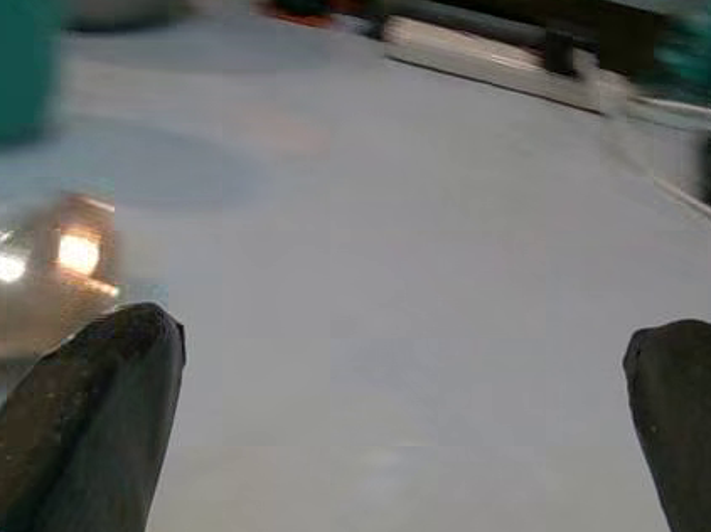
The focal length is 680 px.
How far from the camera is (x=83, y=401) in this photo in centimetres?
6.6

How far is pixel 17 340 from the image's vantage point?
16.5 cm

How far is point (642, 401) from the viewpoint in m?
0.098

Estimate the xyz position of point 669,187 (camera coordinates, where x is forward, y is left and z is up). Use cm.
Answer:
(41.7, -19.0, 4.7)

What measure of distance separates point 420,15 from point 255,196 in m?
0.365

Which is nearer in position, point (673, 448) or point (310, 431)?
point (673, 448)

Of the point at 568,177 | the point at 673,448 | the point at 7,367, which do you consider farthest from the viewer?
the point at 568,177

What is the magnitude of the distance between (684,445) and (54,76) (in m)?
0.274

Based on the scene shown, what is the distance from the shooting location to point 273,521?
0.152m

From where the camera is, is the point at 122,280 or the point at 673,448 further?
the point at 122,280

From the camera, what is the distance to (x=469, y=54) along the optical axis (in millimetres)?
545

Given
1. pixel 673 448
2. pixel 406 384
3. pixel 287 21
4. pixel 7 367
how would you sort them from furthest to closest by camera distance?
pixel 287 21
pixel 406 384
pixel 7 367
pixel 673 448

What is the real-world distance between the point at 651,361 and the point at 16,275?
5.90 inches

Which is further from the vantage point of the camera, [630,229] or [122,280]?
[630,229]

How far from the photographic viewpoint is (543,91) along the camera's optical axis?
0.547m

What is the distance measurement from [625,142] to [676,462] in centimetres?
44.1

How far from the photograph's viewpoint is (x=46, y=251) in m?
0.180

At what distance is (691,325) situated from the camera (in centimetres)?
9.5

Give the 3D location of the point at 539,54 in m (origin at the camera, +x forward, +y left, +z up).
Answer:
(0.550, -0.146, 0.167)

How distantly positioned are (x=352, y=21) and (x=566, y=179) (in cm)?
33.6

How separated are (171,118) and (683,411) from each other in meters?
0.307

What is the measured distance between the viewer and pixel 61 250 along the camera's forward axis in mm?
184

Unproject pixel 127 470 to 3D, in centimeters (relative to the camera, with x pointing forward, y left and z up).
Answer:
(7.5, 2.6, -2.3)
